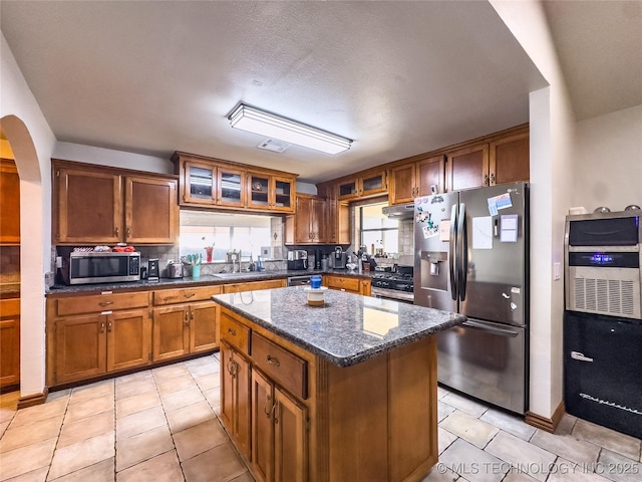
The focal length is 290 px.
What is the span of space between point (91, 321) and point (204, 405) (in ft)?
4.60

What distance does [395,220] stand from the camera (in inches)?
168

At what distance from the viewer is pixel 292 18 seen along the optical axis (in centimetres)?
142

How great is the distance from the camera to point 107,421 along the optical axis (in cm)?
219

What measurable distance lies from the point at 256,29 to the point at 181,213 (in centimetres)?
287

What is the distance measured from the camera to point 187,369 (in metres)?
3.11

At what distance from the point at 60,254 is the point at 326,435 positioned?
3.44 metres

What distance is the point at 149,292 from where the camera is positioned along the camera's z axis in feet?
9.98

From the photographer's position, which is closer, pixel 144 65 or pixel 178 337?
pixel 144 65

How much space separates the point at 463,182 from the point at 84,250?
3966 mm

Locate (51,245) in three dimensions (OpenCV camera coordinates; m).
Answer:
(-2.68, 0.04, 2.89)

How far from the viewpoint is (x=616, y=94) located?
237 centimetres

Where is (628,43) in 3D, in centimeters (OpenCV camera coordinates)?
(201, -129, 190)

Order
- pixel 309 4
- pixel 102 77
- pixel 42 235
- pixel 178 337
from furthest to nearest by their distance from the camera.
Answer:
1. pixel 178 337
2. pixel 42 235
3. pixel 102 77
4. pixel 309 4

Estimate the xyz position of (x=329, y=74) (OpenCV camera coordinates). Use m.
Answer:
(0.06, -1.08, 1.88)

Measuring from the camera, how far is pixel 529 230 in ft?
7.10

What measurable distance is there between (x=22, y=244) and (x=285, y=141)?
235 centimetres

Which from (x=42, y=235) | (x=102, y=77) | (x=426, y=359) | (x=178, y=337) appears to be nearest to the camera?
(x=426, y=359)

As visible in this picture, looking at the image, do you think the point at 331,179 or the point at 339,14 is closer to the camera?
the point at 339,14

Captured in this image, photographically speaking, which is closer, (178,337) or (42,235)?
(42,235)

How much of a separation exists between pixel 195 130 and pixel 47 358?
2.45m

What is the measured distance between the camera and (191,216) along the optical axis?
3910 millimetres

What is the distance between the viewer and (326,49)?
64.7 inches
